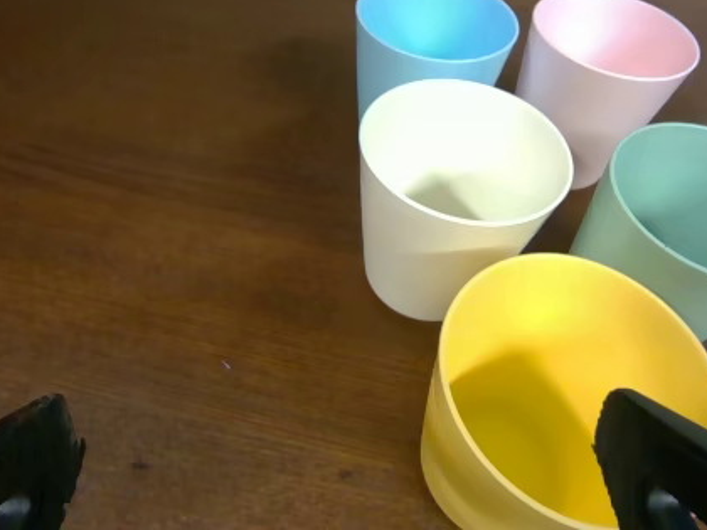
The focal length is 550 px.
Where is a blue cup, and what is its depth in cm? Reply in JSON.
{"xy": [436, 26], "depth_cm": 28.7}
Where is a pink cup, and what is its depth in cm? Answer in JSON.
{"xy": [613, 53], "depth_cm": 28.8}
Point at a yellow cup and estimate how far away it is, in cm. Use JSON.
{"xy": [561, 333], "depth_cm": 18.6}
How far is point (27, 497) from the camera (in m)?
0.081
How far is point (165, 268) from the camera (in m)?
0.258
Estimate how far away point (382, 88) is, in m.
0.254
